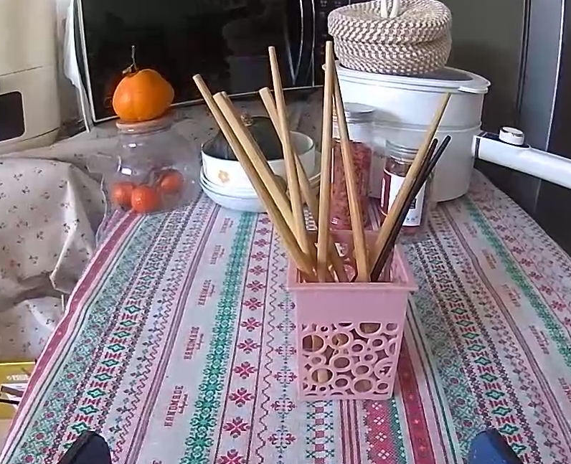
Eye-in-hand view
Check whether the distance from the camera to the spot at (79, 348) exceeds 70 centimetres.
=> no
If I'm looking through this camera, how far away is the spot at (365, 275)? (in cm) Don't use digits.
=> twenty-nine centimetres
The spot at (374, 175) or the spot at (139, 381): which one is nearer the camera?
=> the spot at (139, 381)
If I'm looking through this camera, how far away is the spot at (2, 403)? (in cm) Don't use digits.
=> sixty-two centimetres
